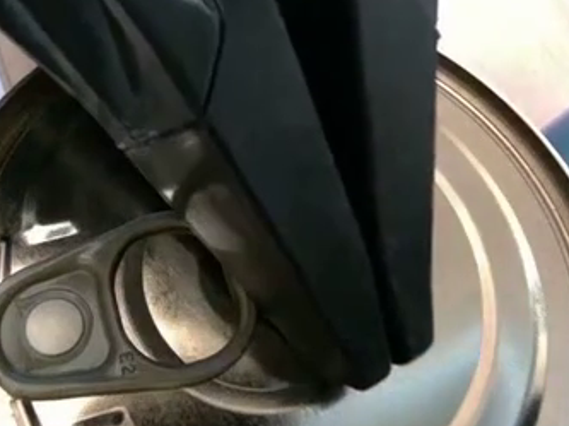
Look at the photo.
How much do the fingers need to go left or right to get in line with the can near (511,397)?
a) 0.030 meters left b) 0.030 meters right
b

